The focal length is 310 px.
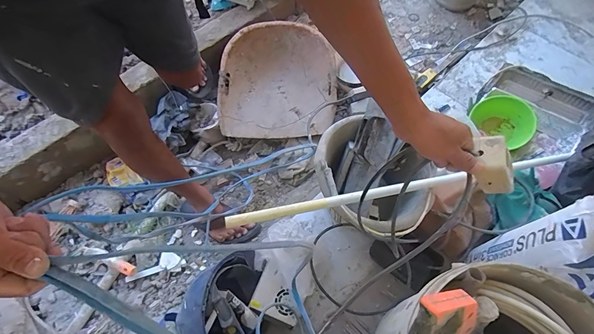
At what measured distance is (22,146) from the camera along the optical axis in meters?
0.936

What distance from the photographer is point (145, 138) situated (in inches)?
25.48

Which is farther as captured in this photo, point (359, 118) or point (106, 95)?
point (359, 118)

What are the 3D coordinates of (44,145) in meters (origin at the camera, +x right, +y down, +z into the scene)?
(-0.757, -0.064, 0.941)

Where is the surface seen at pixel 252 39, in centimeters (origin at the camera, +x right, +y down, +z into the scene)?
(-16.6, -47.8, 117.9)

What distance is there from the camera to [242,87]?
118.0 cm

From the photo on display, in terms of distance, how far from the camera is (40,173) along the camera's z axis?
3.200 ft

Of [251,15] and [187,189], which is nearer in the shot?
[187,189]

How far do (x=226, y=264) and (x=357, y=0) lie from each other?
0.594m

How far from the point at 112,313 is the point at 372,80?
1.374 feet

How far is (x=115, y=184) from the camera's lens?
1069 mm

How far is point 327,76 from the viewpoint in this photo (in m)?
1.149

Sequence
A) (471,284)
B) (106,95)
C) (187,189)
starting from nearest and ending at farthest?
(471,284)
(106,95)
(187,189)

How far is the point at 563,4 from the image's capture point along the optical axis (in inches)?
51.62

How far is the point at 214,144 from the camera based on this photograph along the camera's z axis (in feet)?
3.804

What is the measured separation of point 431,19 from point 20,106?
62.55 inches

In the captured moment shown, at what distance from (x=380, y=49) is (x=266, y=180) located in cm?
71.6

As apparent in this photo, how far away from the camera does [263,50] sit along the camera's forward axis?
1.206 metres

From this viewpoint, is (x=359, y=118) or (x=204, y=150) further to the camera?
(x=204, y=150)

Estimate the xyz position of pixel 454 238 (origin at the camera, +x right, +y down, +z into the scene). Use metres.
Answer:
(0.379, 0.172, 0.756)

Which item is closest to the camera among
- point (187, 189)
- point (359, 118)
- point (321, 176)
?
point (321, 176)

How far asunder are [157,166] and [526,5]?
157.7 centimetres

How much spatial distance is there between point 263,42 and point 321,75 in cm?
25.7
